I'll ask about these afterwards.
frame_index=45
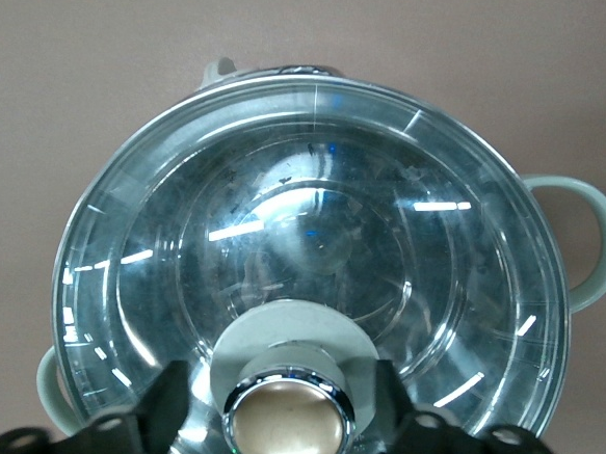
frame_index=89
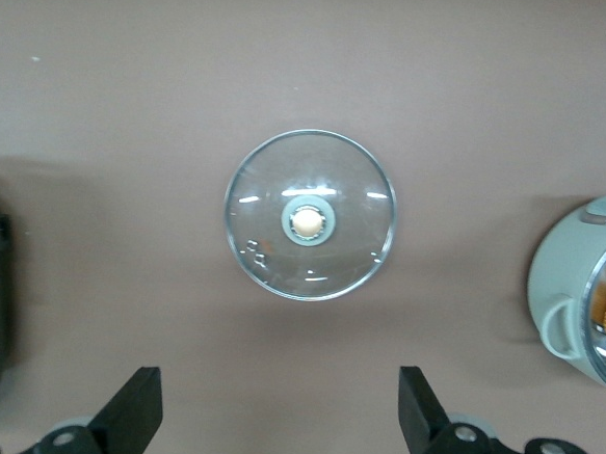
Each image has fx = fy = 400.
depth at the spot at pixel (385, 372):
60 cm
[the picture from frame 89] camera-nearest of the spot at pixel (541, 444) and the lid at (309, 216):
The spot at pixel (541, 444)
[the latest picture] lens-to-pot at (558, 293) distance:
48 cm
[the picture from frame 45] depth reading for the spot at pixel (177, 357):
22 cm
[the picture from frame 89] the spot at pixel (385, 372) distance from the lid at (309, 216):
26 cm
